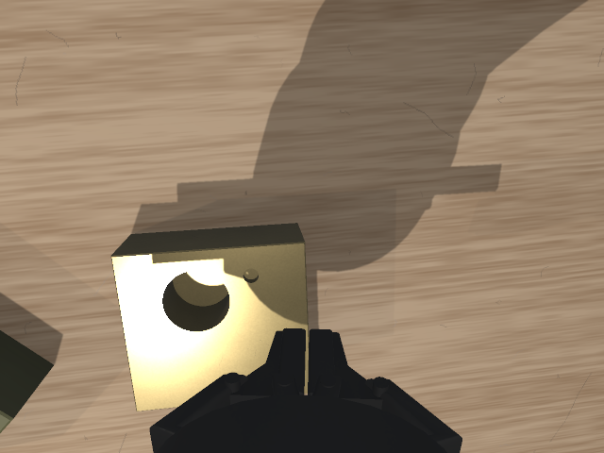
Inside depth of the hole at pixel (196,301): 2.4 cm
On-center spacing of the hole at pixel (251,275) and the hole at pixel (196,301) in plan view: 2.5 cm
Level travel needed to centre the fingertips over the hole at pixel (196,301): 4.2 cm
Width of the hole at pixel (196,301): 2.7 cm
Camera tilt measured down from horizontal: 73°
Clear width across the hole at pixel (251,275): 0.6 cm
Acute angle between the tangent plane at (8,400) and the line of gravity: 0°
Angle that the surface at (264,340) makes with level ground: 0°
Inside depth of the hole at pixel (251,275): 0.4 cm
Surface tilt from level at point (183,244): 90°
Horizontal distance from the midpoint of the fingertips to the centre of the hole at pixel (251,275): 2.4 cm
